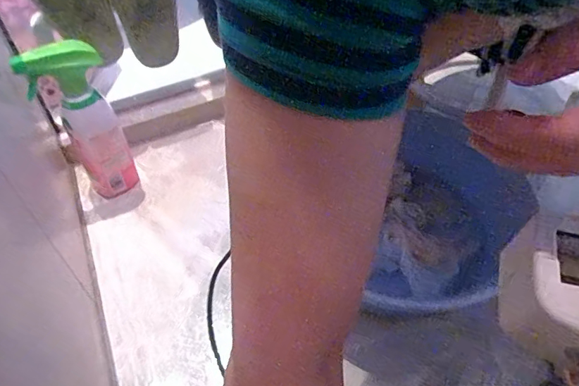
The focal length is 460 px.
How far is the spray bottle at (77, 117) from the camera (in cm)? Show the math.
Edges: (45, 44), (132, 188)
True span ≈ 21.9 cm
Span in pixels = sqrt((132 - 45)^2 + (188 - 44)^2) = 168 px
Depth = focal length * true span / span in pixels = 460 * 21.9 / 168 = 60.0 cm
